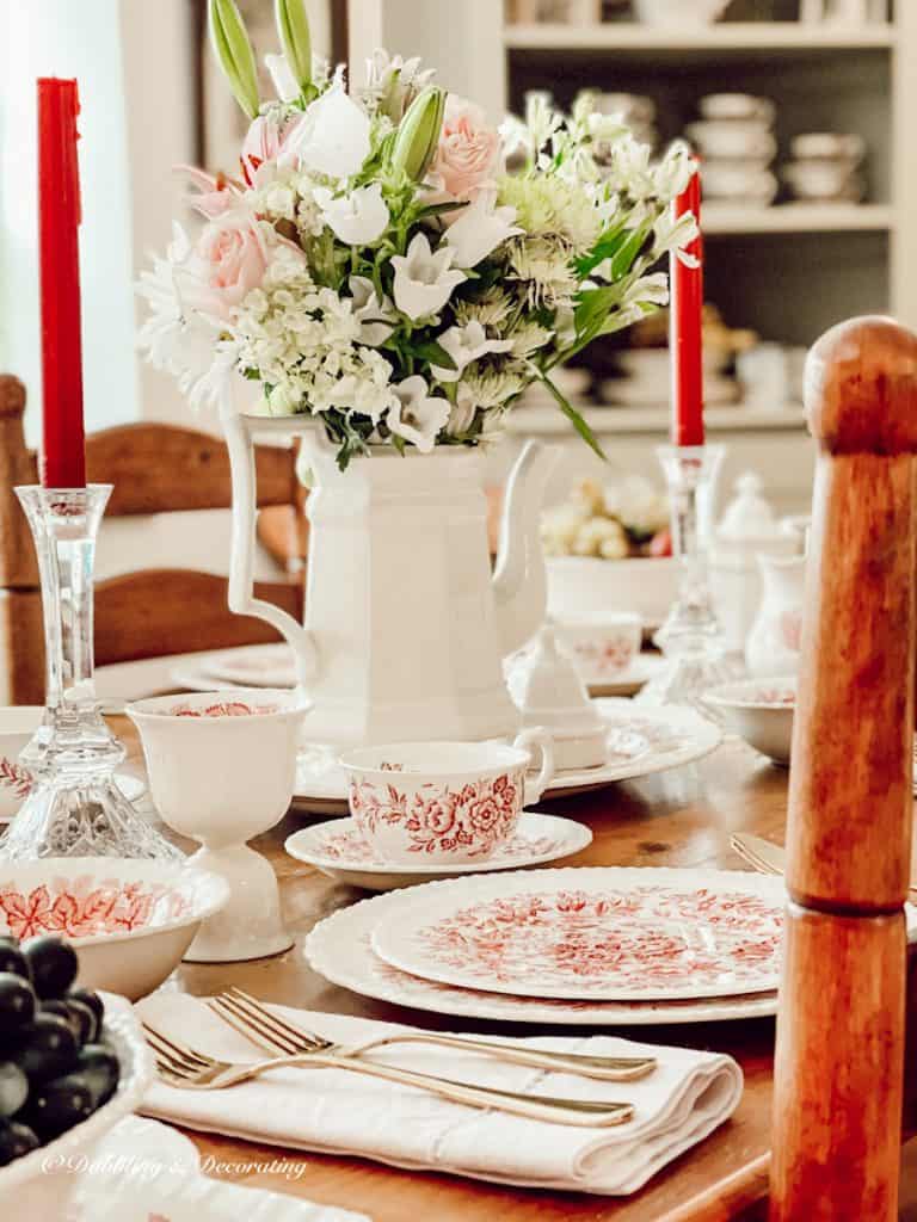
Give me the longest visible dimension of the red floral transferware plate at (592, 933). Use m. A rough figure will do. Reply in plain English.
Physically, the red floral transferware plate at (592, 933) is about 0.2 m in length.
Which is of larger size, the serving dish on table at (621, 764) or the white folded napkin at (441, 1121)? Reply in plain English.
Of the serving dish on table at (621, 764) and the white folded napkin at (441, 1121), the one you would call bigger is the serving dish on table.
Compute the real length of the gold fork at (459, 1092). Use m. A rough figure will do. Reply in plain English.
The longest visible dimension of the gold fork at (459, 1092) is 0.2 m.
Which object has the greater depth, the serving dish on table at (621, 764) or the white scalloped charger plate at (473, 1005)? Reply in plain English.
For the serving dish on table at (621, 764) versus the white scalloped charger plate at (473, 1005), the deeper object is the serving dish on table.
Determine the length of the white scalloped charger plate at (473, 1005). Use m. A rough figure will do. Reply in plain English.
Judging from the image, the white scalloped charger plate at (473, 1005) is about 0.2 m long.
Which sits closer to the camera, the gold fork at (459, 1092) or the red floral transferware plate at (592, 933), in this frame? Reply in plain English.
When the gold fork at (459, 1092) and the red floral transferware plate at (592, 933) are compared by distance to the camera, the closer is the gold fork.
